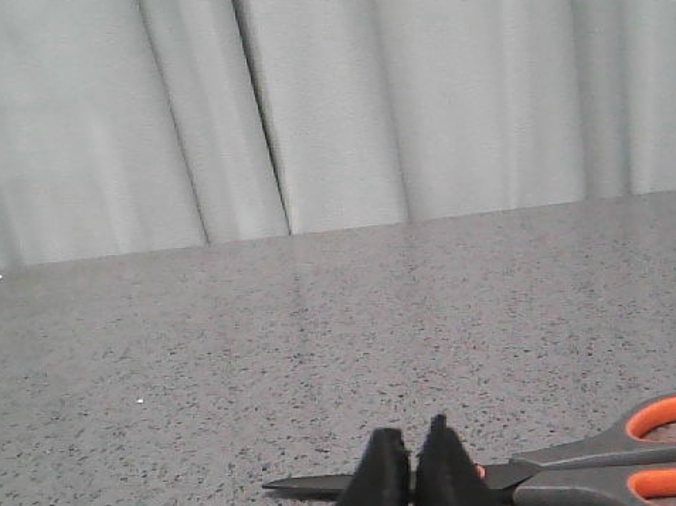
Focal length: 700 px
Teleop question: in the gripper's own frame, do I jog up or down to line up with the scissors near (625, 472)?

down

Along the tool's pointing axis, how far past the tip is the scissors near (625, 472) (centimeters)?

11.0

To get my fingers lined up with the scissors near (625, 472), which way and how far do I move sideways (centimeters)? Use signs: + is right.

+7.7

